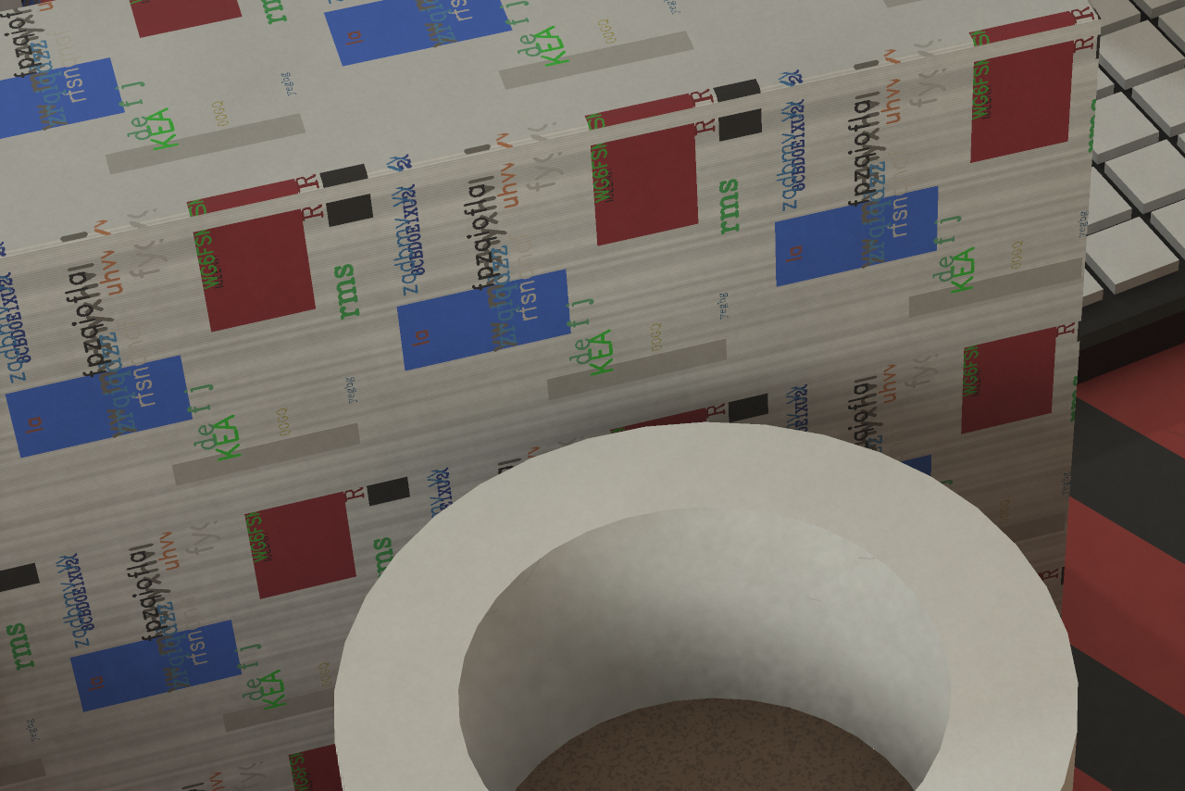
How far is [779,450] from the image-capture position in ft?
1.831

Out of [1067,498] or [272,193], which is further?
[1067,498]

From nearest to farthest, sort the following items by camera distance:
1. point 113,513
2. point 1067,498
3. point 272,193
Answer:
point 272,193 < point 113,513 < point 1067,498

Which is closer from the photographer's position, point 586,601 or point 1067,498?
point 586,601

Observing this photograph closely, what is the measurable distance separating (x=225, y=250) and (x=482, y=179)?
42 mm

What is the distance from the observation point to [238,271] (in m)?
0.538

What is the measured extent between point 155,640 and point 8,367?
0.072 meters

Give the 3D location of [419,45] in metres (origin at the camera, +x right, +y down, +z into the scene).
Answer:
(-0.028, -0.057, 0.553)

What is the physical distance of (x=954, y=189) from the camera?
56.7 cm

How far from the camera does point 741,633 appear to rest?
1.873 ft

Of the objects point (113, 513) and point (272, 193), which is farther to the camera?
point (113, 513)

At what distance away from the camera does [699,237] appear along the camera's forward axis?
22.01 inches

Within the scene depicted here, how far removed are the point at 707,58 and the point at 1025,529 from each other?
13.2 cm

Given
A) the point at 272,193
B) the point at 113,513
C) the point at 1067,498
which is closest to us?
the point at 272,193

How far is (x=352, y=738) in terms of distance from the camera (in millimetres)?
519

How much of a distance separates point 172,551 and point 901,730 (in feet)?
0.416

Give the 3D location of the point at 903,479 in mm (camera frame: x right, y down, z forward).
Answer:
(51, 14, 552)

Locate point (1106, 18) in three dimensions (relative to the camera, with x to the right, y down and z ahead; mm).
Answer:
(120, -88, 789)

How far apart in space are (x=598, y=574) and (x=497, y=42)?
0.088 m

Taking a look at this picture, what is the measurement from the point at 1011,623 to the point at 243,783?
0.164 m

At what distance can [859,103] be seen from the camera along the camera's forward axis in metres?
0.548

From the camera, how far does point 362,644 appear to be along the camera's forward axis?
0.533 meters

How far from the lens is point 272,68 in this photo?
551 mm
